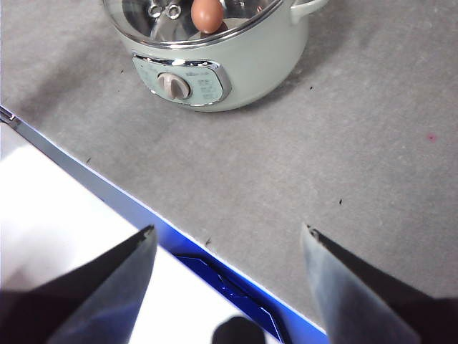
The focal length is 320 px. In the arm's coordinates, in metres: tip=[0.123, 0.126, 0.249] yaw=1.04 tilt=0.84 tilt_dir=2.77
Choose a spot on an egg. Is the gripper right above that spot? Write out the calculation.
Egg: pixel (207, 13)
Spot straight below the gripper: (271, 292)
Gap right in the picture: about -0.059 m
Gap up in the picture: about 0.322 m
Picture right, in the arm's axes = (cos(yaw), sin(yaw)) = (cos(1.04), sin(1.04)) = (0.506, 0.862)
Picture up, in the arm's axes = (-sin(yaw), cos(yaw)) = (-0.862, 0.506)
Move = gap right * picture right + gap up * picture up = -0.059 * (0.506, 0.862) + 0.322 * (-0.862, 0.506) = (-0.307, 0.112) m
Goal = tip + move = (0.123, 0.126) + (-0.307, 0.112) = (-0.184, 0.238) m
Length of the move = sqrt((-0.307)^2 + 0.112^2) = 0.327 m
Lined up (within 0.02 m)? 0.327 >= 0.02, so no
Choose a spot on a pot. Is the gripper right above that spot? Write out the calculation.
Pot: pixel (222, 71)
Spot straight below the gripper: (271, 292)
Gap right in the picture: about -0.037 m
Gap up in the picture: about 0.216 m
Picture right, in the arm's axes = (cos(yaw), sin(yaw)) = (cos(1.04), sin(1.04)) = (0.506, 0.862)
Picture up, in the arm's axes = (-sin(yaw), cos(yaw)) = (-0.862, 0.506)
Move = gap right * picture right + gap up * picture up = -0.037 * (0.506, 0.862) + 0.216 * (-0.862, 0.506) = (-0.205, 0.077) m
Goal = tip + move = (0.123, 0.126) + (-0.205, 0.077) = (-0.082, 0.203) m
Length of the move = sqrt((-0.205)^2 + 0.077^2) = 0.219 m
Lined up (within 0.02 m)? 0.219 >= 0.02, so no
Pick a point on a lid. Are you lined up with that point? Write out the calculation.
Lid: pixel (154, 23)
Spot straight below the gripper: (271, 292)
Gap right in the picture: about -0.143 m
Gap up in the picture: about 0.348 m
Picture right, in the arm's axes = (cos(yaw), sin(yaw)) = (cos(1.04), sin(1.04)) = (0.506, 0.862)
Picture up, in the arm's axes = (-sin(yaw), cos(yaw)) = (-0.862, 0.506)
Move = gap right * picture right + gap up * picture up = -0.143 * (0.506, 0.862) + 0.348 * (-0.862, 0.506) = (-0.372, 0.053) m
Goal = tip + move = (0.123, 0.126) + (-0.372, 0.053) = (-0.249, 0.179) m
Length of the move = sqrt((-0.372)^2 + 0.053^2) = 0.376 m
Lined up (within 0.02 m)? 0.376 >= 0.02, so no
